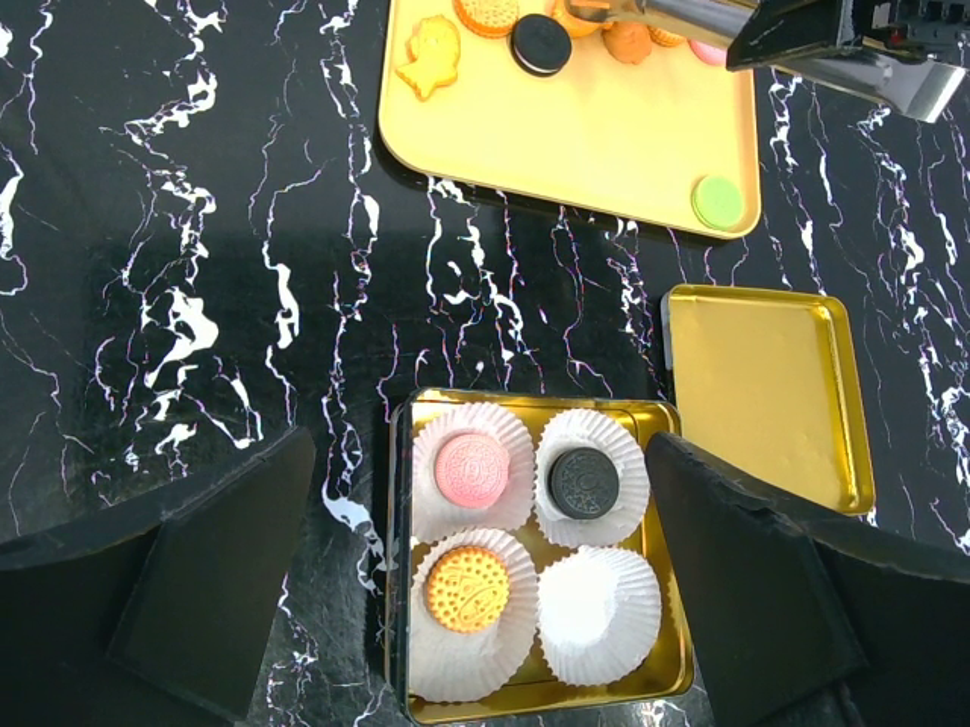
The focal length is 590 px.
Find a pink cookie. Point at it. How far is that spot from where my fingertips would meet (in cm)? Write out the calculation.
Where the fingertips would meet: pixel (479, 446), depth ≈ 14.9 cm
Pink cookie: pixel (473, 461), depth ≈ 35.7 cm
Forward = object depth - fingertip depth = 35.7 - 14.9 = 20.8 cm
Right of the fingertips ≈ -0.6 cm
Down from the fingertips ≈ 3.6 cm
Straight-line distance = sqrt(forward^2 + right^2 + down^2) = sqrt(20.8^2 + (-0.6)^2 + 3.6^2) = 21.1 cm
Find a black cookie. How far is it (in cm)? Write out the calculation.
Position in the image: (584, 480)
Opposite edges: (584, 447), (584, 518)
Size in the image = 518 - 447 = 71 px
True size ≈ 4.4 cm
Distance from the camera = focal length * true size / size in the image = 590 * 4.4 / 71 = 36.6 cm
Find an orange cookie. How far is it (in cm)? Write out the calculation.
Position in the image: (470, 576)
Opposite edges: (467, 547), (467, 632)
Size in the image = 632 - 547 = 85 px
True size ≈ 4.8 cm
Distance from the camera = focal length * true size / size in the image = 590 * 4.8 / 85 = 33.3 cm
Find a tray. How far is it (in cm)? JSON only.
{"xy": [611, 137], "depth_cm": 45.2}
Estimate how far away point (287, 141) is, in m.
0.374
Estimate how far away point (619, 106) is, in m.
0.460
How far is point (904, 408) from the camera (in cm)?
50.0
